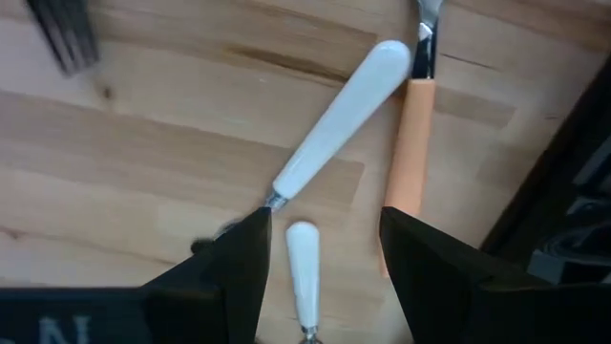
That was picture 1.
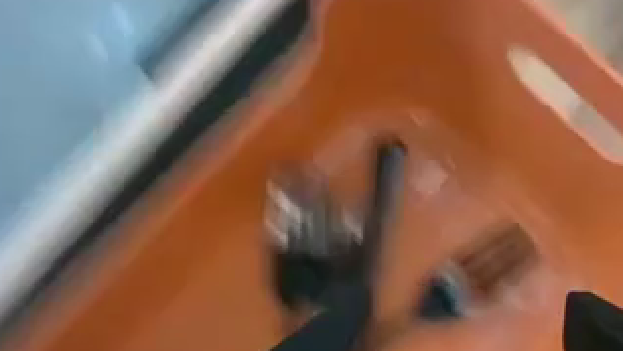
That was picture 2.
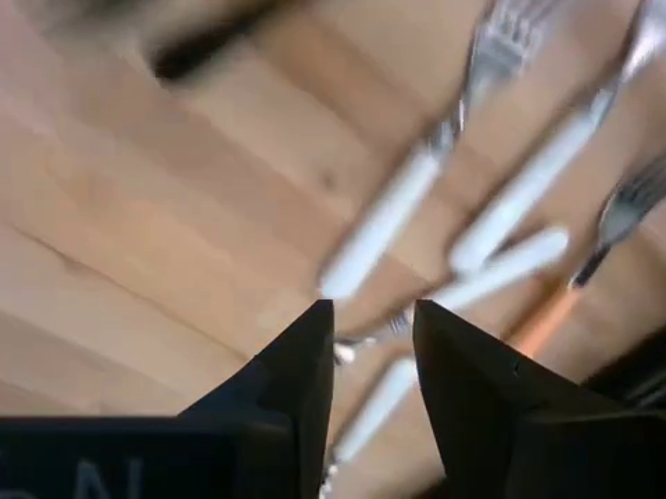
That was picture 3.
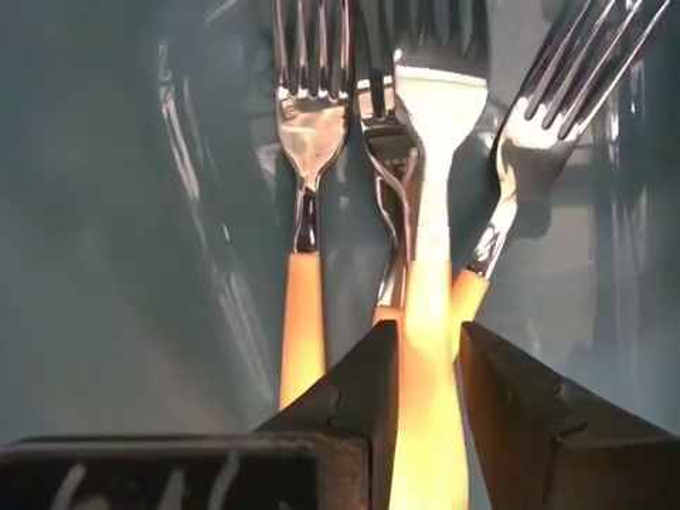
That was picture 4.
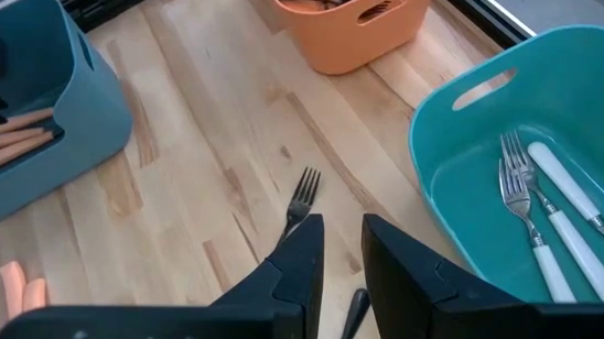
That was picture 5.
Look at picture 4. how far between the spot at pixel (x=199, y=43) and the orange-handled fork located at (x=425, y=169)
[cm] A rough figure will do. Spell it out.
eight centimetres
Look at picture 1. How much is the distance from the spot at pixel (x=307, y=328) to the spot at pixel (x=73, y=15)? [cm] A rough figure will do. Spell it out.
twenty-one centimetres
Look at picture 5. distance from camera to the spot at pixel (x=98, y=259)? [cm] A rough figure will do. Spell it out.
forty centimetres
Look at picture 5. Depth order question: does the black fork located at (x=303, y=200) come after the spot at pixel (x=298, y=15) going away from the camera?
yes
